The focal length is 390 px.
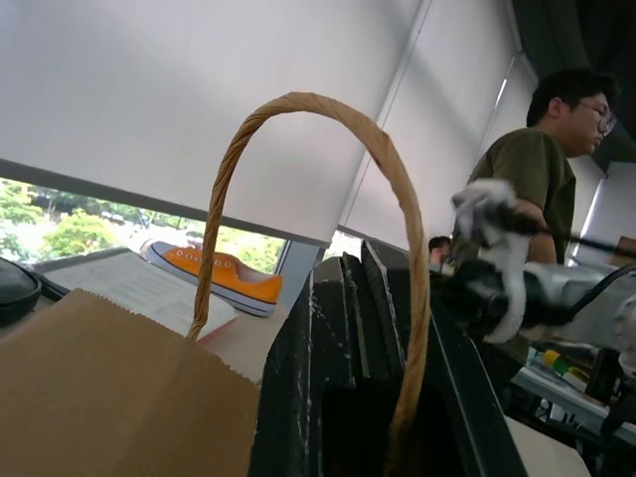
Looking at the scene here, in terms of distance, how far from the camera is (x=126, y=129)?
678 mm

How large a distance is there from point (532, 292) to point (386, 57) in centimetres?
106.6

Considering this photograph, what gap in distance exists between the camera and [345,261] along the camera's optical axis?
86mm

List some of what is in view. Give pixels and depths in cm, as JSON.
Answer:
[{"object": "person", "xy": [548, 150], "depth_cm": 95.2}]

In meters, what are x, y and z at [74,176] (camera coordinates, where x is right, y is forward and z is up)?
(-0.388, 0.625, 0.101)

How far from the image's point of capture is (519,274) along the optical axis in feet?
1.075

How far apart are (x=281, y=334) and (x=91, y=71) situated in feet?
2.280

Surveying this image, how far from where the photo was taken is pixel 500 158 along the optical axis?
957 mm

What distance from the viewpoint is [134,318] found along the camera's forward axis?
4.57 inches

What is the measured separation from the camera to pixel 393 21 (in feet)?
3.872

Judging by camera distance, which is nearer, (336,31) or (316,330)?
(316,330)

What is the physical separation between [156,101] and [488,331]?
2.175 ft

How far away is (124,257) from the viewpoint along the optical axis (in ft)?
1.940

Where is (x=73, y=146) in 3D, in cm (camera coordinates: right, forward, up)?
(-38.0, 61.0, 14.5)

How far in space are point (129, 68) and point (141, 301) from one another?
407 mm

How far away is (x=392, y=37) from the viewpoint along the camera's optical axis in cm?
120.1

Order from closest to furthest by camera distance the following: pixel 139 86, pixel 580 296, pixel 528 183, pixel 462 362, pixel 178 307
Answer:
pixel 462 362, pixel 580 296, pixel 178 307, pixel 139 86, pixel 528 183

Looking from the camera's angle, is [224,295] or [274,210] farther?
[274,210]
